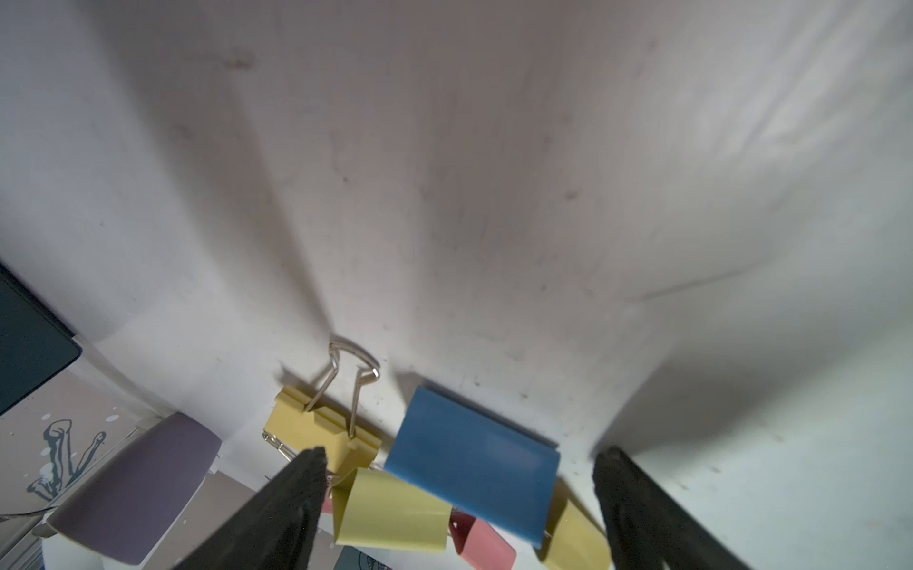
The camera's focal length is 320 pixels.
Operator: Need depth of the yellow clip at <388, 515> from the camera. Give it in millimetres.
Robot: approx. 137 millimetres
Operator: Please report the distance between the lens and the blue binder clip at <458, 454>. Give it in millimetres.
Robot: approx. 100 millimetres
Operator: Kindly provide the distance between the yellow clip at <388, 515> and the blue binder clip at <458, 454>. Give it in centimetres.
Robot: approx. 6.4 centimetres
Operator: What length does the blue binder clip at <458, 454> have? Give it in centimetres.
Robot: approx. 5.0 centimetres
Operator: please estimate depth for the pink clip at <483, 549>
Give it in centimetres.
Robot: approx. 17.7 centimetres
